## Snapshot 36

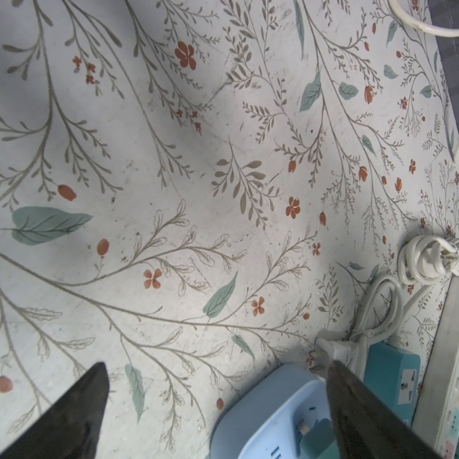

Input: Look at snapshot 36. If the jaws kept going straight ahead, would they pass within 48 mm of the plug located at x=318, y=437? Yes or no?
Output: no
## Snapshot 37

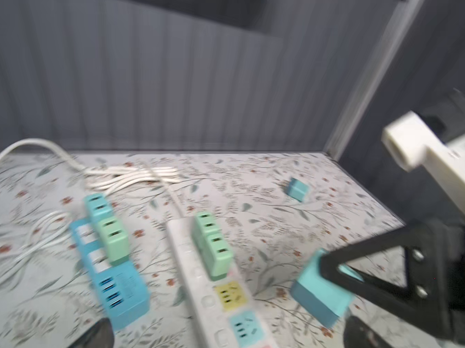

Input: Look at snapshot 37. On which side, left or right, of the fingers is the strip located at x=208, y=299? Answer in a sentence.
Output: Compared with the jaws, the strip located at x=208, y=299 is off to the left.
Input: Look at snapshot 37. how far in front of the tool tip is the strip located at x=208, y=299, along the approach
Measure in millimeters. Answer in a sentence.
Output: Looking down the gripper's axis, the fingertips are behind the strip located at x=208, y=299 by 146 mm.
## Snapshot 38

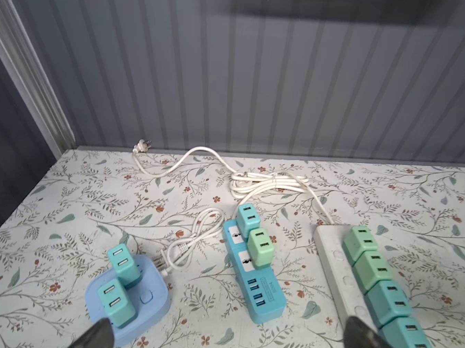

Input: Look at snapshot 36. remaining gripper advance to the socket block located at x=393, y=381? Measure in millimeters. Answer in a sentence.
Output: Looking down the gripper's axis, the fingertips are behind the socket block located at x=393, y=381 by 107 mm.
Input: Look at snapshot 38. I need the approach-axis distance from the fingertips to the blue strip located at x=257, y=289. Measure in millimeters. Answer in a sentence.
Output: Along where the gripper points, the separation between its tips and the blue strip located at x=257, y=289 is 182 mm.
